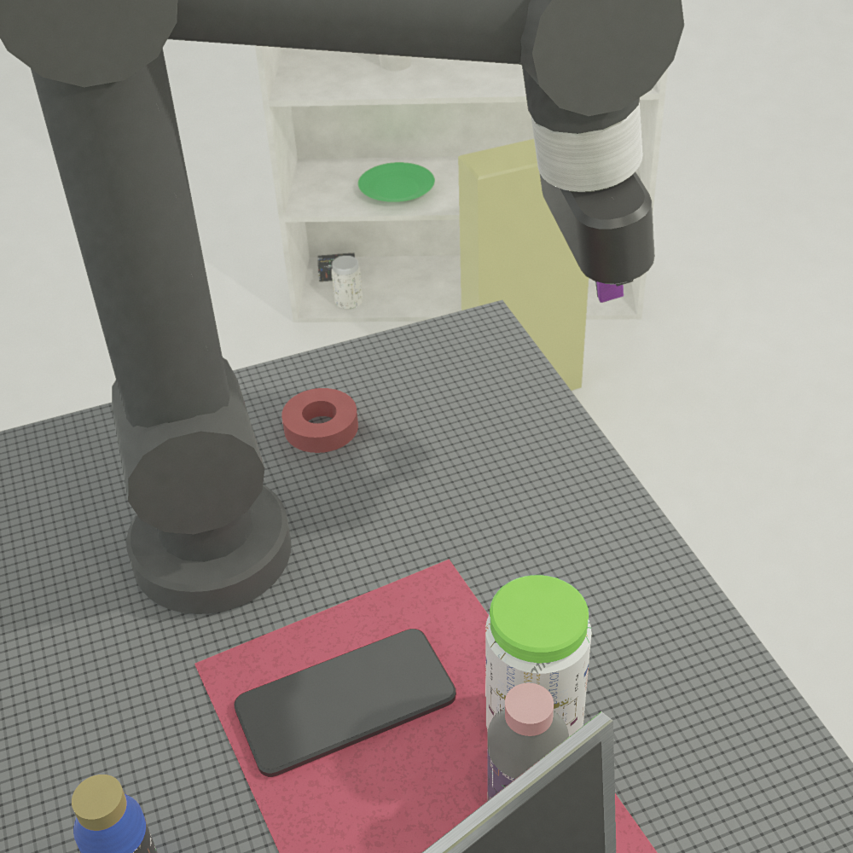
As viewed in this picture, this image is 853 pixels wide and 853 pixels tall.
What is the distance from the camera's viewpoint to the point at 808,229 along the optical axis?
2.857 metres

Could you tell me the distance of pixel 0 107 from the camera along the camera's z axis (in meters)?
3.494

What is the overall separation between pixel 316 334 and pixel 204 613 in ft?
5.627

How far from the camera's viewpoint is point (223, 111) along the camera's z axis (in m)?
3.426

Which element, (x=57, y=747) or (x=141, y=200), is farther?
(x=57, y=747)

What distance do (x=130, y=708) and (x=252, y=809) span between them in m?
0.131

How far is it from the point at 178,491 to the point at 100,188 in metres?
0.241

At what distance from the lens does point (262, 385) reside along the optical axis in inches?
45.38

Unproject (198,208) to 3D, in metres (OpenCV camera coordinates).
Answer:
(-0.583, -0.557, 3.030)

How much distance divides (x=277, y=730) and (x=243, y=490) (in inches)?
6.91

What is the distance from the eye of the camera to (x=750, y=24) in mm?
3737

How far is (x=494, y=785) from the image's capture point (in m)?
0.768

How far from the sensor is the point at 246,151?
10.643ft

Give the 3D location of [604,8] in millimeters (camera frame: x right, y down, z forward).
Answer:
(106, -249, 706)

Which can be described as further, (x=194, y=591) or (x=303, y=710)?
(x=194, y=591)

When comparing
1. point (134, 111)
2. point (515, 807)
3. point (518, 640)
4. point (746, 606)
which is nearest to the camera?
point (515, 807)

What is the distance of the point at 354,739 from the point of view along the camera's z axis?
84.0 centimetres
